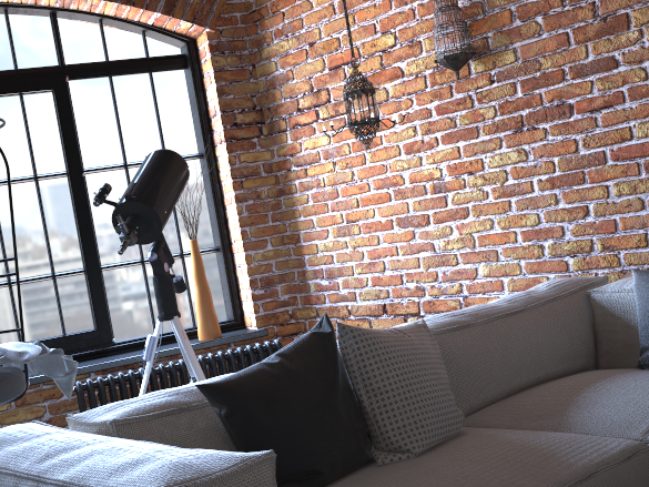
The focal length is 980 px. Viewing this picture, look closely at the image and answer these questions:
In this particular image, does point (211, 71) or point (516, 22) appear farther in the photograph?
point (211, 71)

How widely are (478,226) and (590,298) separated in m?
0.88

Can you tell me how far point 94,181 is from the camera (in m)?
41.9

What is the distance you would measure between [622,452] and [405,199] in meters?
2.35

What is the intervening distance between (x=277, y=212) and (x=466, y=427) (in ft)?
8.67

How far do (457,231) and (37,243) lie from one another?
38966 millimetres

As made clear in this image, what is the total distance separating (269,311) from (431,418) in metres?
2.78

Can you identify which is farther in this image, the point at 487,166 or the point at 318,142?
the point at 318,142

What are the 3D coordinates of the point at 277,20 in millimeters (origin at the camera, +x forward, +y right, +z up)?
(5094, -239, 1146)

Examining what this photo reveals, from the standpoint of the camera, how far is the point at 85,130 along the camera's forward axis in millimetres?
41821

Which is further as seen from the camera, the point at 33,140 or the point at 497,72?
the point at 33,140

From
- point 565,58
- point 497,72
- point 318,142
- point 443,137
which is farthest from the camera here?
point 318,142

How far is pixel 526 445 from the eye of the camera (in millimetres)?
2450

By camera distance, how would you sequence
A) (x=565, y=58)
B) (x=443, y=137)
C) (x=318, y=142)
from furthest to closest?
(x=318, y=142) → (x=443, y=137) → (x=565, y=58)

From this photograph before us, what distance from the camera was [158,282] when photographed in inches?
167

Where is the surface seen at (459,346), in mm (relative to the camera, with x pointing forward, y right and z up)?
(3038, 420, -320)

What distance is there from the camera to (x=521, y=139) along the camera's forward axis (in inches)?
158

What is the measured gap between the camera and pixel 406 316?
15.3ft

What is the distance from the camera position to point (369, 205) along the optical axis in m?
4.76

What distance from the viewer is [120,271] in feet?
138

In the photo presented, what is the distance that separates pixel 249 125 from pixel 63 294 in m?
37.8

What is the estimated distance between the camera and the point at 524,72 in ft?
13.0

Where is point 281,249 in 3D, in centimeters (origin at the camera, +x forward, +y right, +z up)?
(531, -23, -3)
